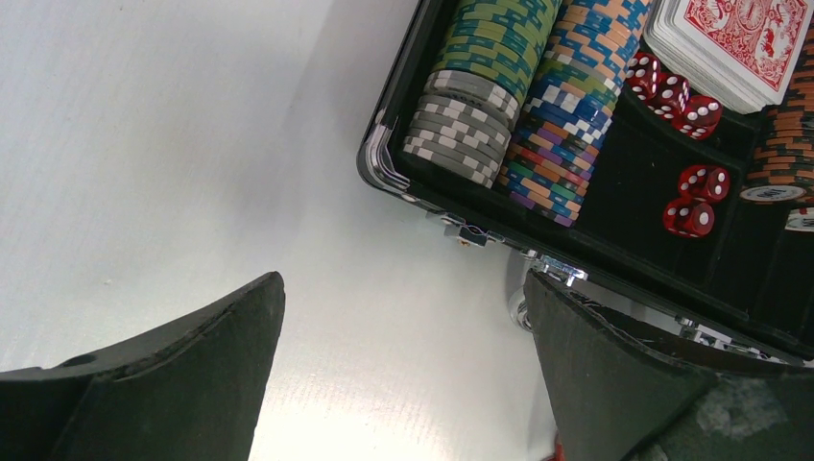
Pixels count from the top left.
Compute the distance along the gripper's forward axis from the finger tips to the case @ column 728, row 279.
4.6 cm
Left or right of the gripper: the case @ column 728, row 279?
Right
